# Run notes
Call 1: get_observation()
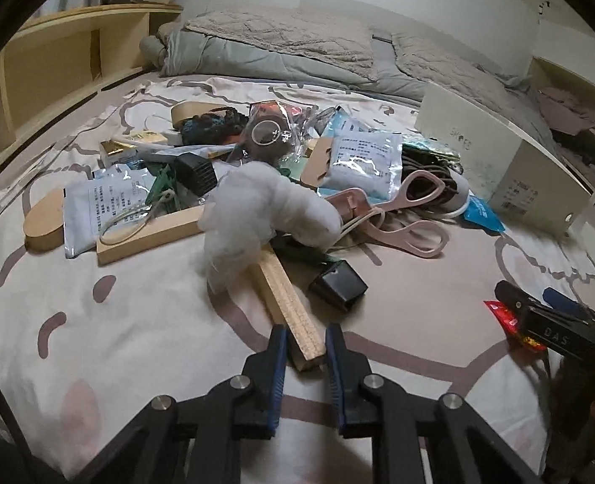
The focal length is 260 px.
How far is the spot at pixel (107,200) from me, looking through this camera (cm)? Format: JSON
{"answer_cm": 16}
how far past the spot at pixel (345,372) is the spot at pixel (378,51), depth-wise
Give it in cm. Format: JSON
{"answer_cm": 76}
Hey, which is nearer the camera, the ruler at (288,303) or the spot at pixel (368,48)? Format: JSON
{"answer": "ruler at (288,303)"}
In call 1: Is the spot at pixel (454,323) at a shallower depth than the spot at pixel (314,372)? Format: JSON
{"answer": false}
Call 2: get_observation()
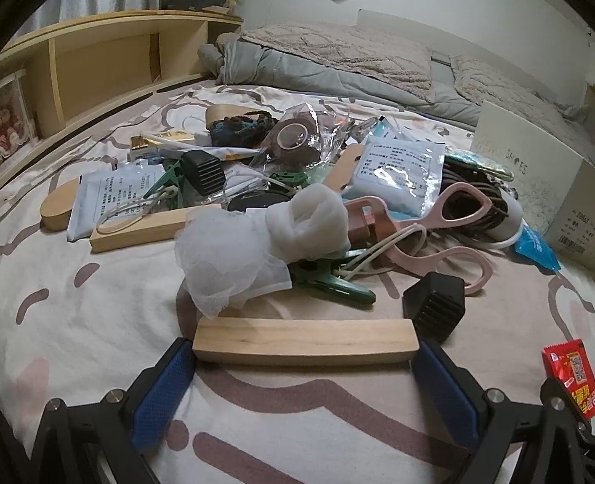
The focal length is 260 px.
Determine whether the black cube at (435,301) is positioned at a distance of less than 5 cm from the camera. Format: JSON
{"answer": false}
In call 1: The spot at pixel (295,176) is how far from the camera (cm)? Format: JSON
{"answer_cm": 22}
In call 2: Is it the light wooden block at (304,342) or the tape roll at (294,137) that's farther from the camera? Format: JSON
{"answer": "tape roll"}
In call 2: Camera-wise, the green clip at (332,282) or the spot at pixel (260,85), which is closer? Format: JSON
{"answer": "green clip at (332,282)"}
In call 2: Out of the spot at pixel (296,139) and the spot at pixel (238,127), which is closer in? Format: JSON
{"answer": "spot at pixel (296,139)"}
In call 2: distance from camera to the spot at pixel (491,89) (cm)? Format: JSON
{"answer_cm": 63}
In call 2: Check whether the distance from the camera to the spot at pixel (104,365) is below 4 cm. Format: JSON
{"answer": false}
